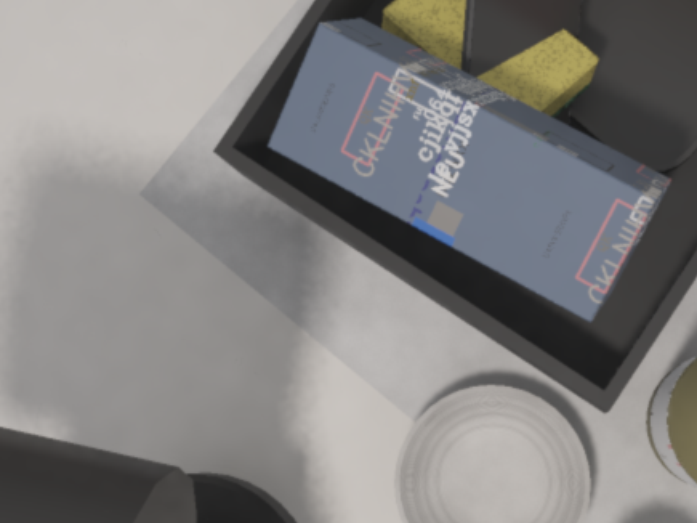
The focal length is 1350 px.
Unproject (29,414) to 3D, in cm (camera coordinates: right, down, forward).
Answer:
(-19.4, 9.3, 83.1)

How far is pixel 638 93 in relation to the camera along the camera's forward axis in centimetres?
79.2

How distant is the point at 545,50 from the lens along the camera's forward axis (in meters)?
0.756

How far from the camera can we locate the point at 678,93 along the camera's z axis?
78.8 centimetres

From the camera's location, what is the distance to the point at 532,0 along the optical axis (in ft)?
2.450

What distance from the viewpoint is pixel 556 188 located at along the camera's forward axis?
2.189ft

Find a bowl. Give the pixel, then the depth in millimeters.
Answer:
(492, 485), 779 millimeters

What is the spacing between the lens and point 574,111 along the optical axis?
0.788m

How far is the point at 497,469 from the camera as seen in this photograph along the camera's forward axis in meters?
0.780

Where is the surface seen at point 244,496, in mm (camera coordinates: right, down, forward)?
(-59, 133, 769)

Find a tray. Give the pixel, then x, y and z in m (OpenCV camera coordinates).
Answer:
(662,42), at (0.187, -0.130, 0.793)

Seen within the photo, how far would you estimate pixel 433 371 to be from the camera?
79.6 cm
